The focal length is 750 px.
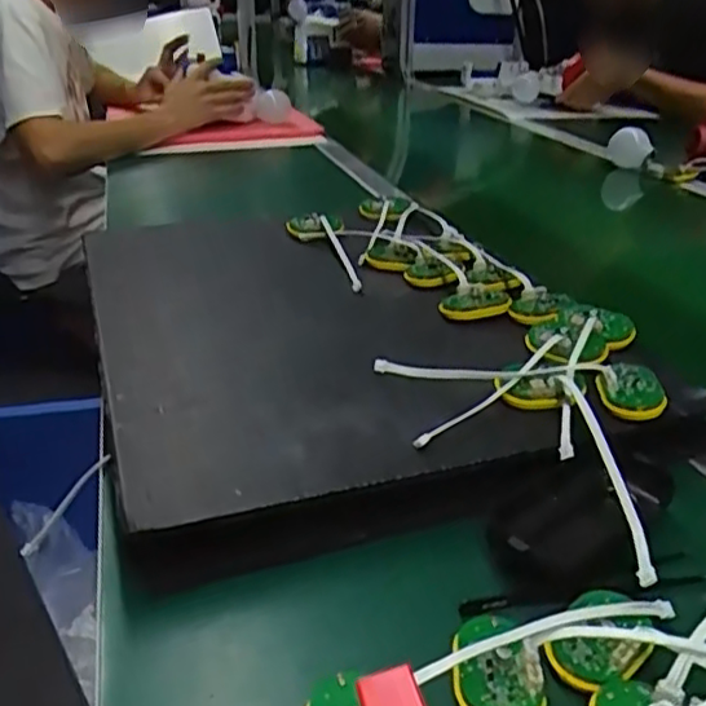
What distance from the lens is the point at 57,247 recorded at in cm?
131.6

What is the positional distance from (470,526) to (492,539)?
1.3 cm

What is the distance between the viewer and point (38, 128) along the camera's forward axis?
1102 mm

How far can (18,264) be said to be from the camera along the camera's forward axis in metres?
1.393

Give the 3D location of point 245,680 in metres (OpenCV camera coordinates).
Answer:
(-0.046, 0.139, 0.316)

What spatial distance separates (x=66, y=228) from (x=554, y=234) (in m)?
0.952

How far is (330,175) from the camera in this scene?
108.1 cm

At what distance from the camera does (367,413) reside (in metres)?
0.434

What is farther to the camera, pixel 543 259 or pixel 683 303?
pixel 543 259

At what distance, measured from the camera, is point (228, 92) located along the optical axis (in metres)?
1.157

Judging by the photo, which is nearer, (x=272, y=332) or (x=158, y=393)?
(x=158, y=393)

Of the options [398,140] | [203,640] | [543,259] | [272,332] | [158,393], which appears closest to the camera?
[203,640]

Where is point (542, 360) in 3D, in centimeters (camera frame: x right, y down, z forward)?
(11.6, 0.4, 46.0)

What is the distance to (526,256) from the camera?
160.5cm

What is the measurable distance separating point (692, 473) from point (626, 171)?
0.744m

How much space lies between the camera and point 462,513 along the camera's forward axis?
38.8cm

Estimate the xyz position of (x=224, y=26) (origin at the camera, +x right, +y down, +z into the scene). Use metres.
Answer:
(-0.359, -0.910, 2.085)

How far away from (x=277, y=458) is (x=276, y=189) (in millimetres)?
731

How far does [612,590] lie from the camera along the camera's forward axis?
13.00 inches

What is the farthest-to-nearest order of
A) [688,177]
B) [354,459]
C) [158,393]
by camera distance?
1. [688,177]
2. [158,393]
3. [354,459]

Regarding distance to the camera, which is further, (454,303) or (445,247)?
(445,247)

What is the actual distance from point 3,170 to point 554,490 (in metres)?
1.269

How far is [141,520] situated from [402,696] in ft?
0.685
